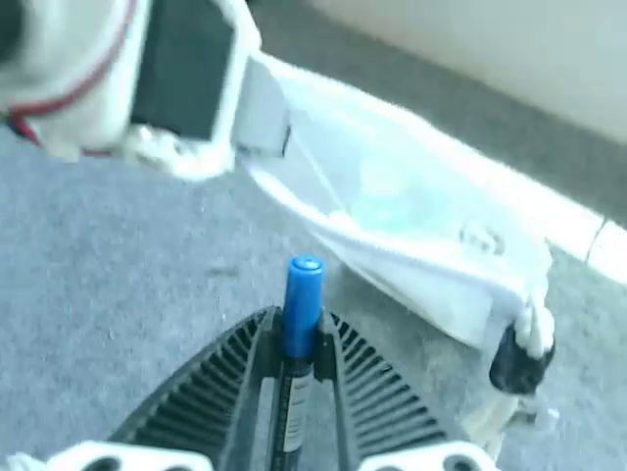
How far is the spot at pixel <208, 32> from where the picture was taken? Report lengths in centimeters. It's 11 cm away.
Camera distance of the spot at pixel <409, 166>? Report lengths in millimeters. The depth is 160 mm.
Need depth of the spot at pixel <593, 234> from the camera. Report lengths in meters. It's about 0.37 m away.
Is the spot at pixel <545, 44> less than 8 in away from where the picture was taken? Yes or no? No
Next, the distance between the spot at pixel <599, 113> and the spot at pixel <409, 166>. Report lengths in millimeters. Somewhere around 380 mm.
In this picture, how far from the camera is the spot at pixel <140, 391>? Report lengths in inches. Depth: 12 in.
